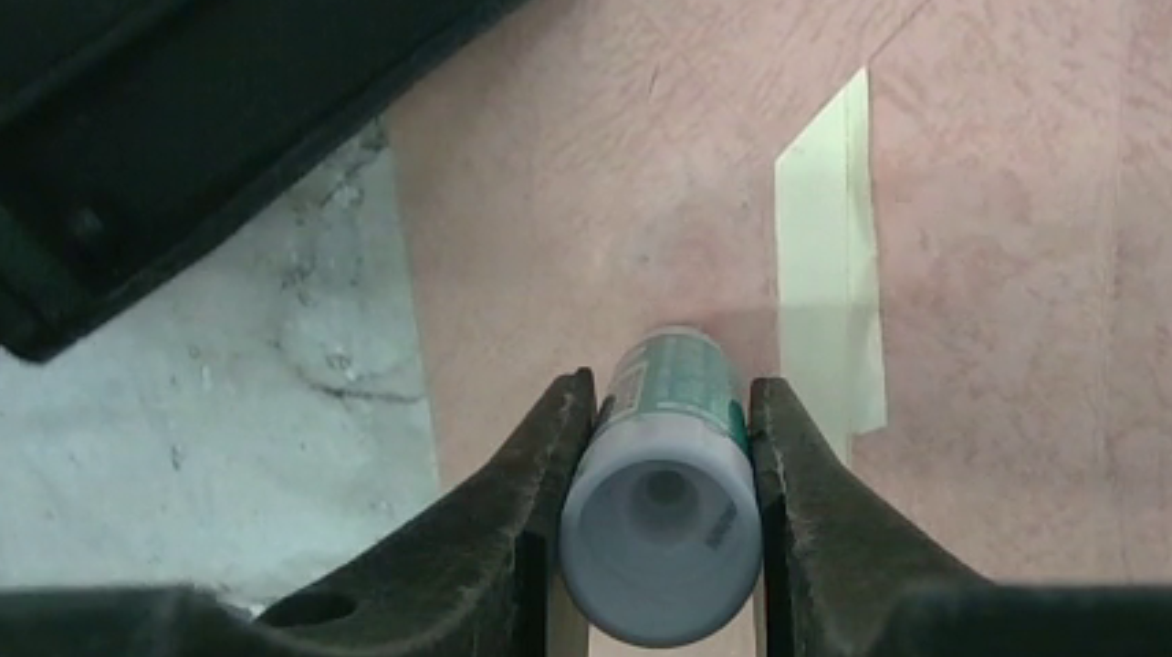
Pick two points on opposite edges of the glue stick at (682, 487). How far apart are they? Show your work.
True span ≈ 1.9 cm
Opposite edges: (567, 496), (755, 482)
Span in the image = √((755 − 567)² + (496 − 482)²) = 189 px
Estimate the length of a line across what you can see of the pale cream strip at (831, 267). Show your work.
True span ≈ 1.6 cm
Opposite edges: (777, 271), (878, 265)
Span in the image = √((878 − 777)² + (271 − 265)²) = 101 px
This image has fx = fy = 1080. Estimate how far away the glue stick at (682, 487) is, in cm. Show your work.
Distance = focal length × true span ÷ span in the image = 1080 × 1.9 ÷ 189 = 10.9 cm
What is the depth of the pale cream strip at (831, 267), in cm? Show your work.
Distance = focal length × true span ÷ span in the image = 1080 × 1.6 ÷ 101 = 17.1 cm
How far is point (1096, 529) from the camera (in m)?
0.175
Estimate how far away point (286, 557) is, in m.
0.197
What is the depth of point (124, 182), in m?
0.125
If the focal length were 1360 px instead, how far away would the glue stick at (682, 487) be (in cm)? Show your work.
Distance = focal length × true span ÷ span in the image = 1360 × 1.9 ÷ 189 = 13.7 cm
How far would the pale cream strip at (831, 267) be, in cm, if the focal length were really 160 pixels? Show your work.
Distance = focal length × true span ÷ span in the image = 160 × 1.6 ÷ 101 = 2.5 cm
